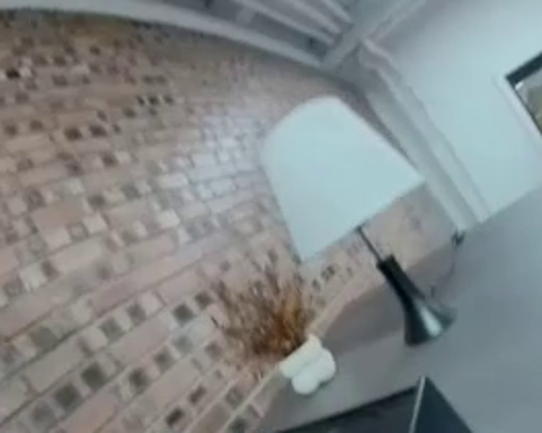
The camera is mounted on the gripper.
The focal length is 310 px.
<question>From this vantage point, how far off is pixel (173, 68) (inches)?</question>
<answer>56.0 in</answer>
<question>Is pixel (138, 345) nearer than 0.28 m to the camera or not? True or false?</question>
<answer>false</answer>
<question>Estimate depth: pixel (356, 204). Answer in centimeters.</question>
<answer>36.1 cm</answer>
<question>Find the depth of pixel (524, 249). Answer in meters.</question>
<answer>0.404 m</answer>
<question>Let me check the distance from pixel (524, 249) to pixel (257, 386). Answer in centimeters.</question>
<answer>72.1 cm</answer>
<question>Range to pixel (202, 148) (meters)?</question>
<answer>1.222 m</answer>
